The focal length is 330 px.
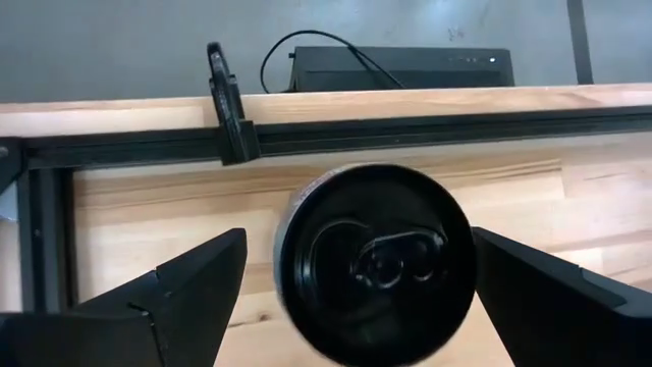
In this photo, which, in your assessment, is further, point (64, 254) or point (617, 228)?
point (617, 228)

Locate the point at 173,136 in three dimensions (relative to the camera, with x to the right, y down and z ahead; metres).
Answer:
(-0.099, -0.032, 0.210)

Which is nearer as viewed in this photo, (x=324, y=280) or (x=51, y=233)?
(x=324, y=280)

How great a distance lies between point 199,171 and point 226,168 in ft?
0.060

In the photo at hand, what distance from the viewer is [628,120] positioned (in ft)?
0.922

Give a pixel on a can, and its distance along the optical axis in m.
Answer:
[376, 266], 0.088 m

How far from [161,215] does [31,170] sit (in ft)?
0.244

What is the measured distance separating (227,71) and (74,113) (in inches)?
3.93

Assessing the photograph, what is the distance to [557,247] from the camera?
27.1cm

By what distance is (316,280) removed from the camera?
0.282 feet

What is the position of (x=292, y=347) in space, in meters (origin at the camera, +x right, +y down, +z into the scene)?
(-0.025, 0.112, 0.229)

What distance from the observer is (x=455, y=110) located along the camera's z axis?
0.249 meters

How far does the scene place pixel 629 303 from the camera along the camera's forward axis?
0.194ft

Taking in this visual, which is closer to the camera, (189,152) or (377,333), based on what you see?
(377,333)

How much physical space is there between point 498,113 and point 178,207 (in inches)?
9.65

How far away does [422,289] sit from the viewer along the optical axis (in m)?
0.090

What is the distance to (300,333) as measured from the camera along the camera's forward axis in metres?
0.082

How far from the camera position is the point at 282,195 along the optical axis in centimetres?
23.4
